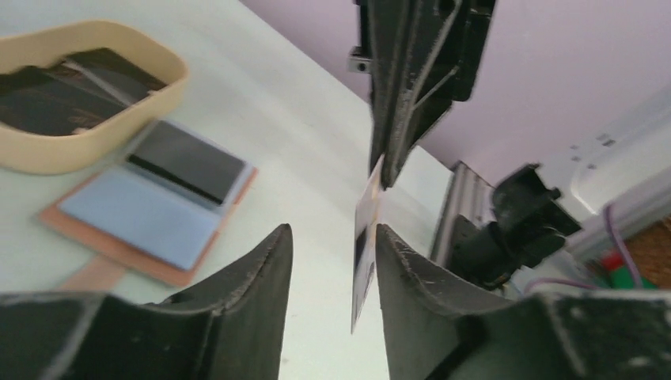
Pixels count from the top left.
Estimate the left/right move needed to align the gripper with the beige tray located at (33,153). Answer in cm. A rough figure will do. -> Around 20cm left.
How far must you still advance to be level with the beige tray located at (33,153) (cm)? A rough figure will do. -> Roughly 8cm ahead of the tips.
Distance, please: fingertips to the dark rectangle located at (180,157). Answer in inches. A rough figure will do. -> About 8in from the dark rectangle located at (180,157).
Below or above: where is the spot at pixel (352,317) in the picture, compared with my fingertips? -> The spot at pixel (352,317) appears below the fingertips in the picture.
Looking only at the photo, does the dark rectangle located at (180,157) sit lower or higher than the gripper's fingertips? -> In the photo, the dark rectangle located at (180,157) appears higher than the gripper's fingertips.
